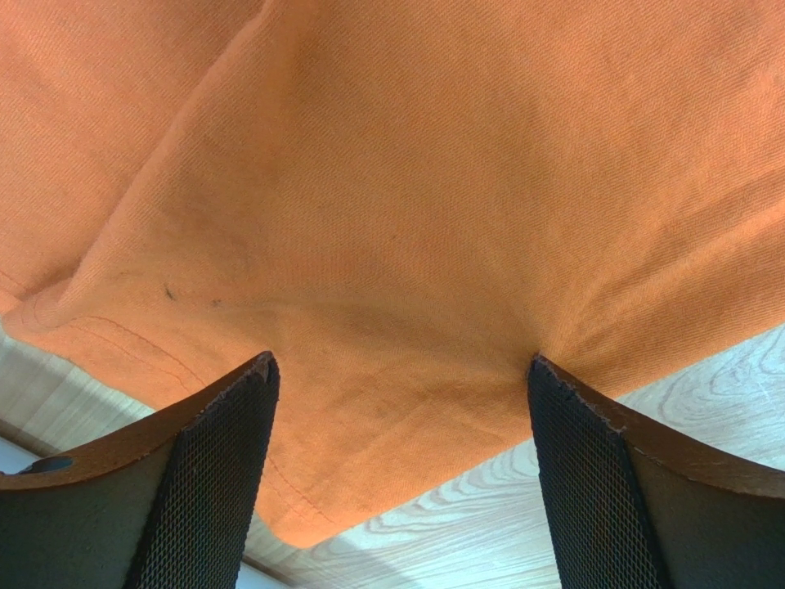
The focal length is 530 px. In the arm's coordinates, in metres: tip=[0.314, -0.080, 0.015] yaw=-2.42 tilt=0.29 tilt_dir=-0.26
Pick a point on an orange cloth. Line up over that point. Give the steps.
Orange cloth: pixel (409, 191)
Spot straight below the gripper: (404, 357)
Offset right in the image ≈ 0.001 m
Offset up in the image ≈ 0.051 m
Image right, in the arm's axes = (cos(yaw), sin(yaw)) = (cos(-2.42), sin(-2.42)) = (-0.751, -0.661)
Image up, in the arm's axes = (-sin(yaw), cos(yaw)) = (0.661, -0.751)
Move = offset right × image right + offset up × image up = 0.001 × (-0.751, -0.661) + 0.051 × (0.661, -0.751) = (0.033, -0.039) m
New position = tip + move = (0.314, -0.080) + (0.033, -0.039) = (0.347, -0.119) m
Length of the move = √(0.033² + (-0.039)²) = 0.051 m
Lined up before the move (within 0.02 m)? 0.051 ≥ 0.02, so no
